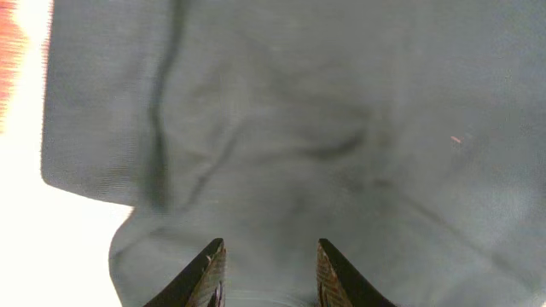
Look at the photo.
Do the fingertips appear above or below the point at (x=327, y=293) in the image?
above
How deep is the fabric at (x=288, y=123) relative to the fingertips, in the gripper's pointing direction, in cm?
about 14.2 cm
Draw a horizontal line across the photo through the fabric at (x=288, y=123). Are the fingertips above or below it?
below
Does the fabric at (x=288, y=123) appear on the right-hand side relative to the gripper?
yes
